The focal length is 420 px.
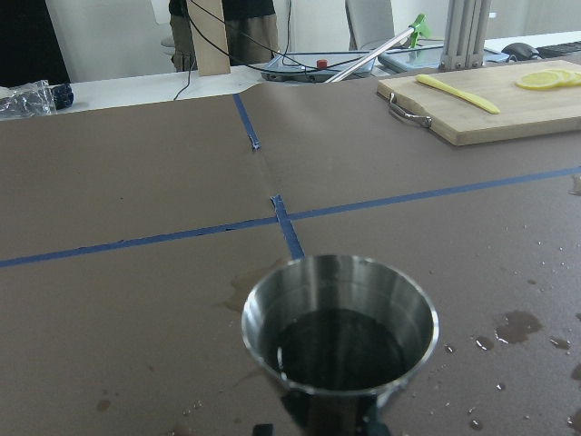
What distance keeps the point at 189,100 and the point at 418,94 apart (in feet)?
1.15

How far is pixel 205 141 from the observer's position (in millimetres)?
527

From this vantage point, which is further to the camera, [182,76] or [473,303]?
[182,76]

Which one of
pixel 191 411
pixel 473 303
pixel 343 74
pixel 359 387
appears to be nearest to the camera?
pixel 359 387

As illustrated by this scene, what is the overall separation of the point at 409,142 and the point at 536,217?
0.18 meters

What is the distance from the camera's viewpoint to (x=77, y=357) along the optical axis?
24.9cm

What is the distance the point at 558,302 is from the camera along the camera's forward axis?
0.26 metres

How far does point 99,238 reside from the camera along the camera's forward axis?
35.4cm

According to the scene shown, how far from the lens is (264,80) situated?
1.17 meters

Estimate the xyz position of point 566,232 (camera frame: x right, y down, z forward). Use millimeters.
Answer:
(211, 10, 323)

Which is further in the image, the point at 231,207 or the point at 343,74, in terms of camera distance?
the point at 343,74

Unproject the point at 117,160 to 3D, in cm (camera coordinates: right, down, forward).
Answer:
(-20.1, -7.0, 49.0)

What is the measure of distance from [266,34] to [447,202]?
54.58 inches

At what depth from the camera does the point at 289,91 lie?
0.68 metres

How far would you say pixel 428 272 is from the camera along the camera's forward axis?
0.29 m

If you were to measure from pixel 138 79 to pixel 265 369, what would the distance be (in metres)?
1.28

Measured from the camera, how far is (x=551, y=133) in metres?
0.48

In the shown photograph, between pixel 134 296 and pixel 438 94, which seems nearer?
pixel 134 296

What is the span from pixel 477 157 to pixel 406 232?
0.551 ft

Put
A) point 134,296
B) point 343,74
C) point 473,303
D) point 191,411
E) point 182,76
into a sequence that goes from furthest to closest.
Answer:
point 182,76 > point 343,74 > point 134,296 > point 473,303 > point 191,411

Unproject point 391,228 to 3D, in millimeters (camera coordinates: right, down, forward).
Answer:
(82, 6, 342)

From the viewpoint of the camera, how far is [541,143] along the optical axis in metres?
0.46

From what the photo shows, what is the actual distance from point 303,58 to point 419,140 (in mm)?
819
